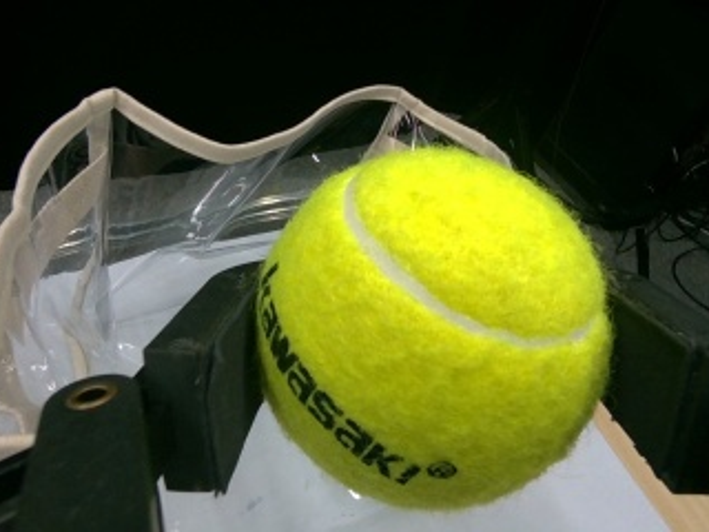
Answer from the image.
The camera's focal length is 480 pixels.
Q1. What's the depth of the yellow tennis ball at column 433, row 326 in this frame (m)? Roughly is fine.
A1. ~0.07 metres

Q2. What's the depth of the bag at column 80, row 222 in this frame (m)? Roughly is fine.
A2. ~0.27 metres

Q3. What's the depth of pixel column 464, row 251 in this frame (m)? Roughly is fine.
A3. ~0.07 metres

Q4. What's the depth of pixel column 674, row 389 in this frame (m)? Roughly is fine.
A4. ~0.07 metres

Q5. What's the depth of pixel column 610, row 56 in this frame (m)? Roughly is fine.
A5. ~1.31 metres

